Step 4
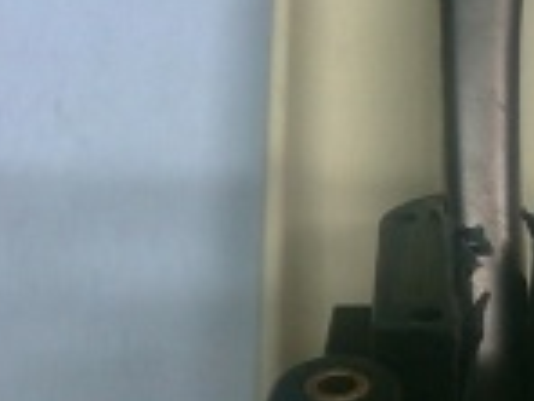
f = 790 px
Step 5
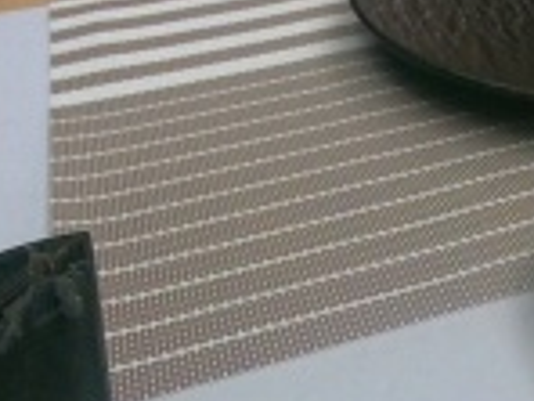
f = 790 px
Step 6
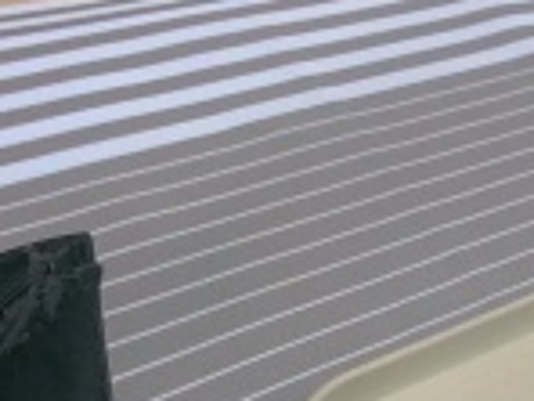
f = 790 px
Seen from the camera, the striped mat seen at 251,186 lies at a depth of 31.6 cm.
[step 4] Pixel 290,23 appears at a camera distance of 13.9 cm.
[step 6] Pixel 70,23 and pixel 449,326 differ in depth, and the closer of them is pixel 449,326.
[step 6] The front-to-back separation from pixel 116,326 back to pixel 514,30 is 14.5 cm.
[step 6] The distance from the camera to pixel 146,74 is 37.1 cm.
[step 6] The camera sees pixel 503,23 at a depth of 41.4 cm.
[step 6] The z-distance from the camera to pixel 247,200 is 31.1 cm.
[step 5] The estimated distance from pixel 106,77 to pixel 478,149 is 15.5 cm.
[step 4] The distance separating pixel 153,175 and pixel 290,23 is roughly 3.5 cm.
